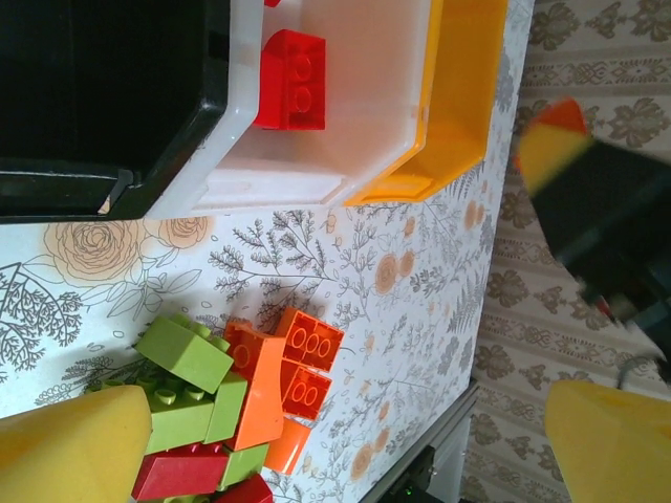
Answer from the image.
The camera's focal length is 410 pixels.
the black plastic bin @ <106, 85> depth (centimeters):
13.7
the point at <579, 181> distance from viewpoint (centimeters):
18.0
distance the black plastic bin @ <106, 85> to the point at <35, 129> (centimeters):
3.3
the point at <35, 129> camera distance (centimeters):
14.4
